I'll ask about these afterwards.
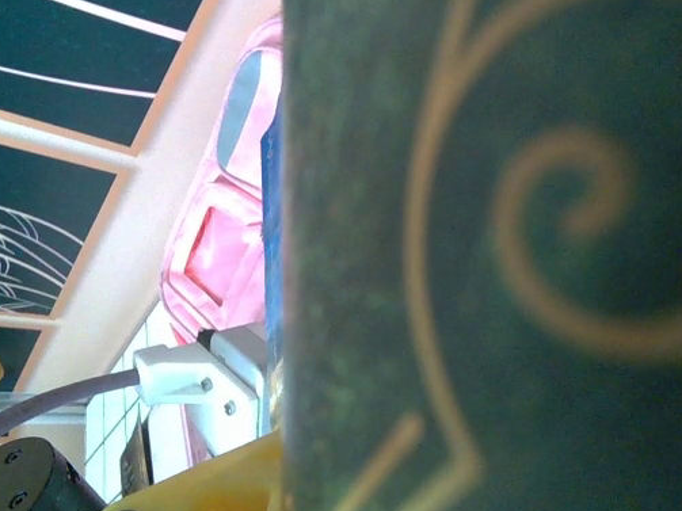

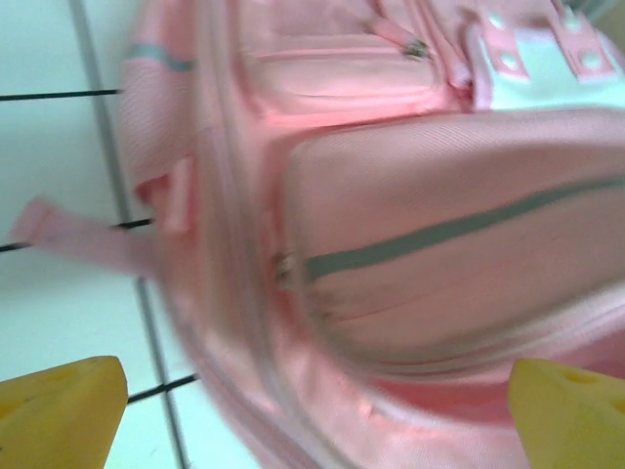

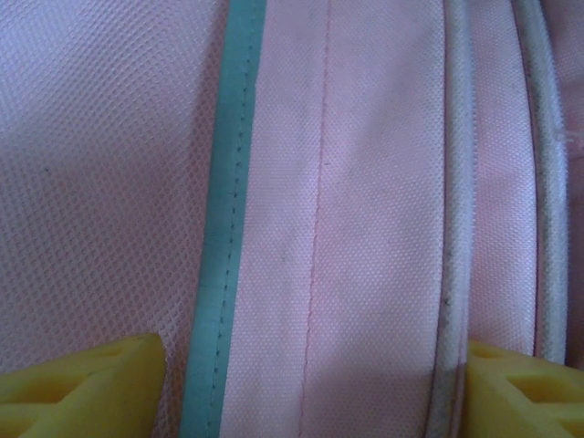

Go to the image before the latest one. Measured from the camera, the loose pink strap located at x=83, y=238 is 0.227 metres away.
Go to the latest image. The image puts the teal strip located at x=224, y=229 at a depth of 0.088 metres.
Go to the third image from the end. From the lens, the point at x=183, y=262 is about 0.490 metres away.
